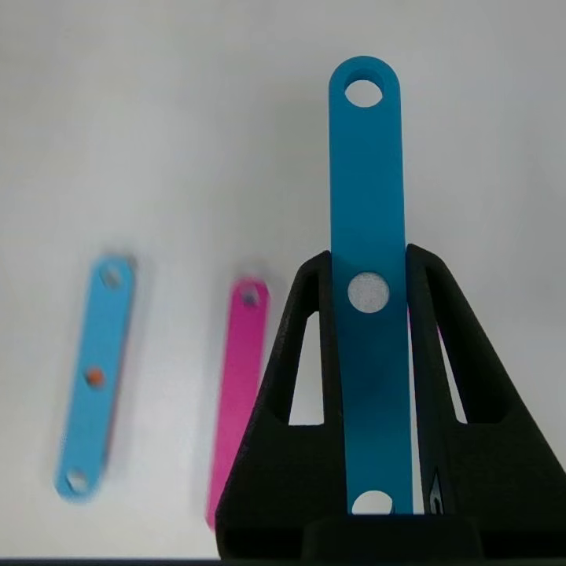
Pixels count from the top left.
Input: Which side of the image, right or left, is farther from the blue strip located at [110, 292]?
Output: right
Input: Turning the image 90 degrees clockwise, in which half would the blue strip land, bottom or top?
Output: top
